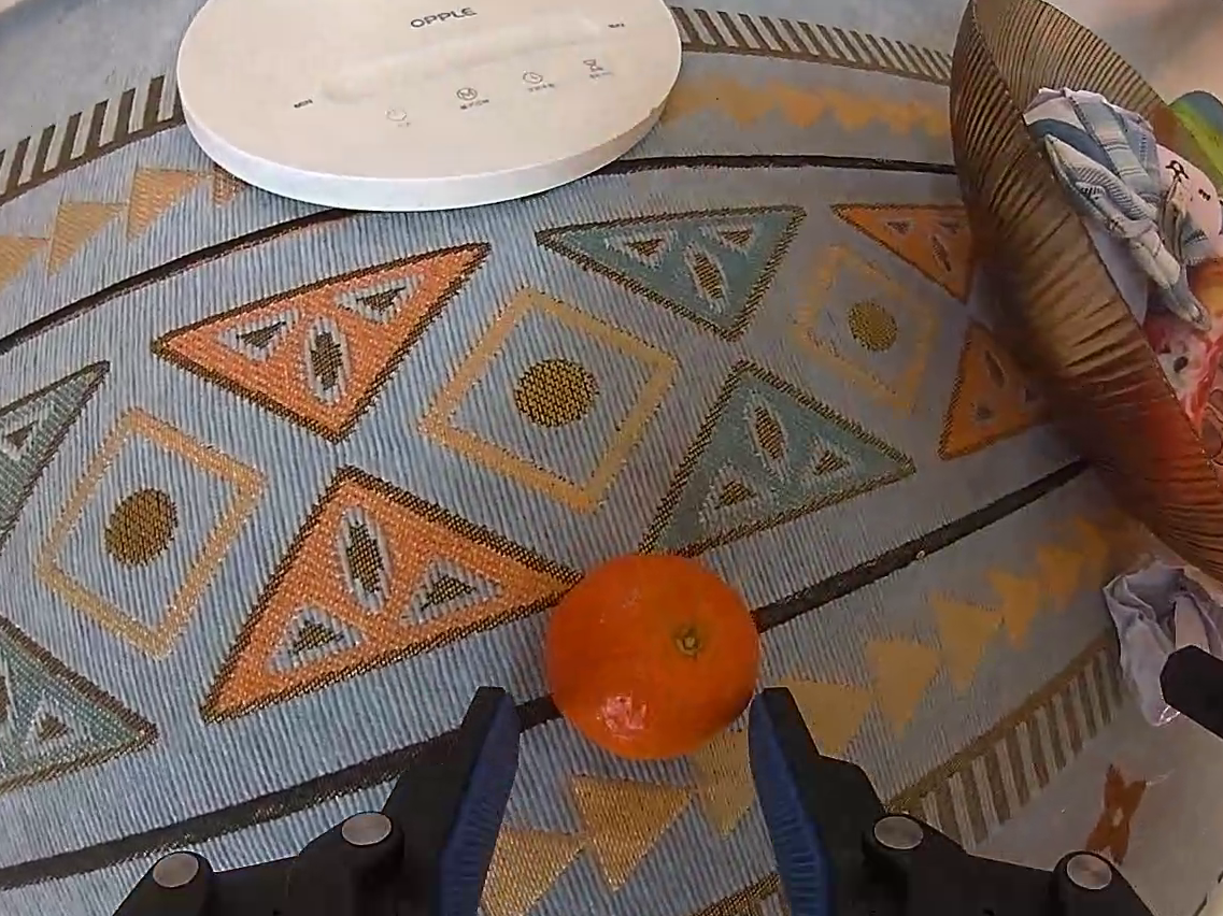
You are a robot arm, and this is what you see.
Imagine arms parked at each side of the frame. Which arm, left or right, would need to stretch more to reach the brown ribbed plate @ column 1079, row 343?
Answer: left
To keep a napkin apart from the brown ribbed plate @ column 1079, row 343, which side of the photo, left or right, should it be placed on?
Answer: left
